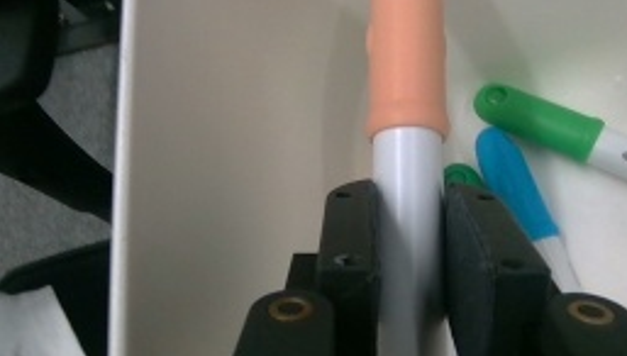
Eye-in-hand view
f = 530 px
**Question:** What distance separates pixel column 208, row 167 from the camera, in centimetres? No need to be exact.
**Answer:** approximately 10 centimetres

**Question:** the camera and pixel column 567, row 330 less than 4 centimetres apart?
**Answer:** no

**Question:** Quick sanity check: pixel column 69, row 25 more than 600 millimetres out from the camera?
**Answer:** yes

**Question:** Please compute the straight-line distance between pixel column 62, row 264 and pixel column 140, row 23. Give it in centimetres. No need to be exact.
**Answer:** approximately 42 centimetres

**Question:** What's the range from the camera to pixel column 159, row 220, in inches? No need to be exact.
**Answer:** approximately 3 inches

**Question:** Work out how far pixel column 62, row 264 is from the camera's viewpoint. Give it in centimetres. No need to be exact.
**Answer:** approximately 46 centimetres

